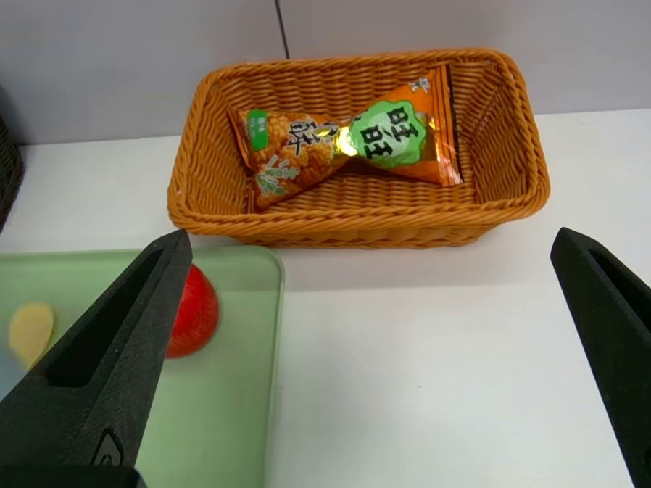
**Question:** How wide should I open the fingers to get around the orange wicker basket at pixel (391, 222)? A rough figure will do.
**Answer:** 7 inches

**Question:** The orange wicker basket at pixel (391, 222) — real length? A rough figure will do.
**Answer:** 12 inches

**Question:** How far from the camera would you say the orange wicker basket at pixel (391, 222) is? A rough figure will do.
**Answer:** 13 inches

